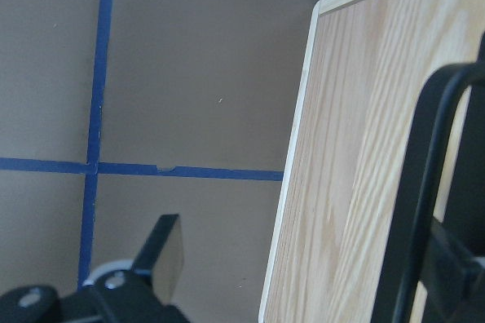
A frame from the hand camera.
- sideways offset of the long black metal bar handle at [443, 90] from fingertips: 5 cm right
